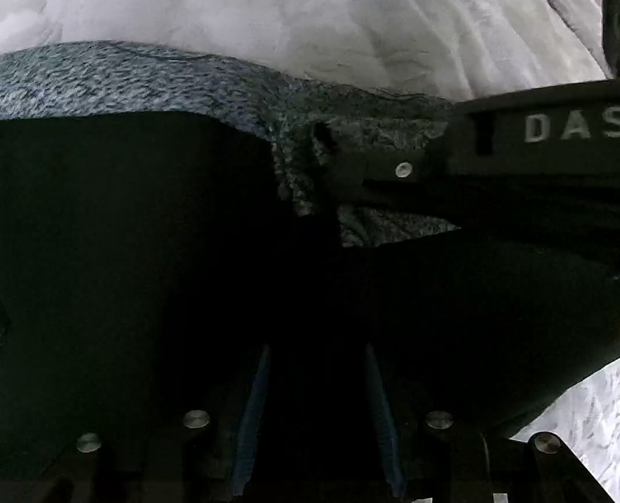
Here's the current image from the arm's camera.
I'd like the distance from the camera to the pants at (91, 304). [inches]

I'd estimate 3.6 in.

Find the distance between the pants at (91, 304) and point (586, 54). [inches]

About 22.4 in, straight-line.

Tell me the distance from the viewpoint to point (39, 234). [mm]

Looks like 91 mm.

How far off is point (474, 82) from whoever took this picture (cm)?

18.3 cm or so.

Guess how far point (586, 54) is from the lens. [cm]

Maybe 32.4 cm.

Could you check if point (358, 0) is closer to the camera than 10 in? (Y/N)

Y

